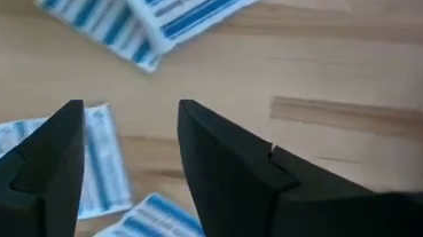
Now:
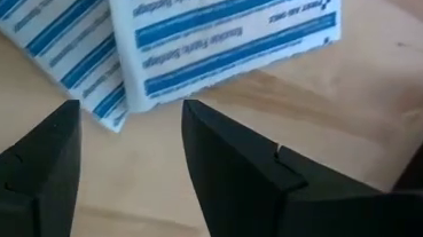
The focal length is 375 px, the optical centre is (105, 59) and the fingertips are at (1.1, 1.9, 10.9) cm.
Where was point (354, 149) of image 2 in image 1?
[398, 57]
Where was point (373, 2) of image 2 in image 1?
out of view
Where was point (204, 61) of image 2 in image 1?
[205, 3]
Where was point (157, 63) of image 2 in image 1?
[166, 12]
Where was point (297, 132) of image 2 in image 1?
[324, 49]
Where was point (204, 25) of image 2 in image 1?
out of view
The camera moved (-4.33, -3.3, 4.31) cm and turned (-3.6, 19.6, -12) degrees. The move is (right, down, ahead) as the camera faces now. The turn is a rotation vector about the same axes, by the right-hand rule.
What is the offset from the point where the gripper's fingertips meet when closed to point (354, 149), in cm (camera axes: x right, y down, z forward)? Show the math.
Match in image 1: (398, 57)
Lens distortion: small
Without the rotation = (398, 57) rotated by (3.6, -19.6, 12) degrees = (228, 74)
Parallax in x = 228 - 354 = -126 px
Pixels from centre = 228 - 105 = 123 px
Depth = (focal length * move right - pixels from centre * move ahead) / parallax = (375 * (-4.33) - 123 * 4.31) / (-126) = (-1623.75 - 530.13) / (-126) = -2153.88 / (-126) = 17.1 cm
Right of the camera ~ 11.5 cm
Down from the camera ~ 4.2 cm
From the fingertips = (right, down, depth) - fingertips = (11.5, 4.2, 17.1) - (1.1, 1.9, 10.9) = (10.4, 2.3, 6.2) cm
Would the fingertips close on that exact spot? no
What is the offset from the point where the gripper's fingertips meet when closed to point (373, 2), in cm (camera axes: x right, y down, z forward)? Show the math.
Match in image 1: out of view, so can't triangulate
Depth ~ 14.6 cm
Right of the camera ~ 10.6 cm
Down from the camera ~ -2.2 cm
From the fingertips = (right, down, depth) - fingertips = (10.6, -2.2, 14.6) - (1.1, 1.9, 10.9) = (9.5, -4.1, 3.7) cm
Would the fingertips close on that exact spot? no
